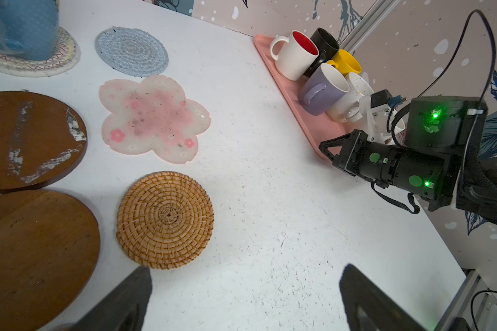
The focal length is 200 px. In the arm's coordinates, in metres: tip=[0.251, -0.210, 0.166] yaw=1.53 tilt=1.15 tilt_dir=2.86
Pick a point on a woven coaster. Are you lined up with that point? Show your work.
Woven coaster: pixel (63, 56)
Spot straight below the gripper: (172, 297)
Gap right in the image ≈ -0.192 m
Gap up in the image ≈ 0.250 m
Image right, in the arm's axes = (cos(yaw), sin(yaw)) = (cos(1.53), sin(1.53)) = (0.041, 0.999)
Image up, in the arm's axes = (-sin(yaw), cos(yaw)) = (-0.999, 0.041)
Move = gap right × image right + gap up × image up = -0.192 × (0.041, 0.999) + 0.250 × (-0.999, 0.041) = (-0.258, -0.182) m
Target = tip + move = (0.251, -0.210) + (-0.258, -0.182) = (-0.007, -0.392) m
Distance to move = √((-0.258)² + (-0.182)²) = 0.316 m
Lined up (within 0.02 m)? 0.316 ≥ 0.02, so no
